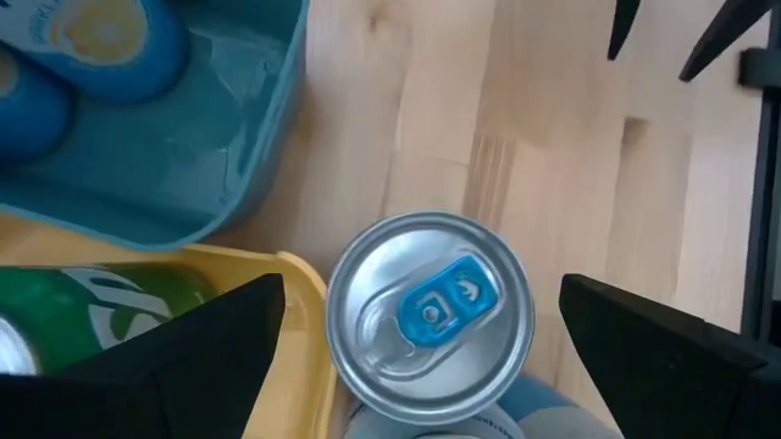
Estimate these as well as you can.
### Are the gripper and the green can aligned to within 2 inches? Return a boolean.
False

